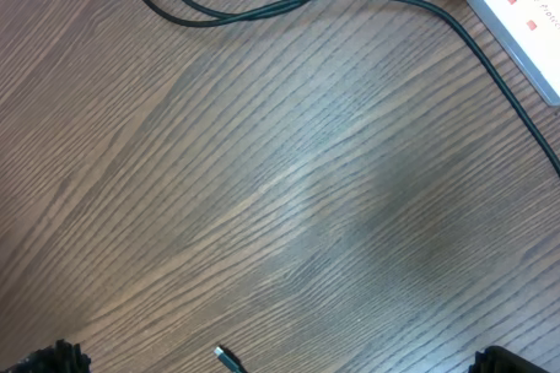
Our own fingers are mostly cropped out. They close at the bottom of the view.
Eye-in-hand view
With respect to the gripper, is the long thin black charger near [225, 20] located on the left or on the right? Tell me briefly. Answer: Left, judging by the image.
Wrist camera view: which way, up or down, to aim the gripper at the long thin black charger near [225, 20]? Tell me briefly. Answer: Should be up.
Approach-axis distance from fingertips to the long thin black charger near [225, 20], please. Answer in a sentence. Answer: It's 292 millimetres.
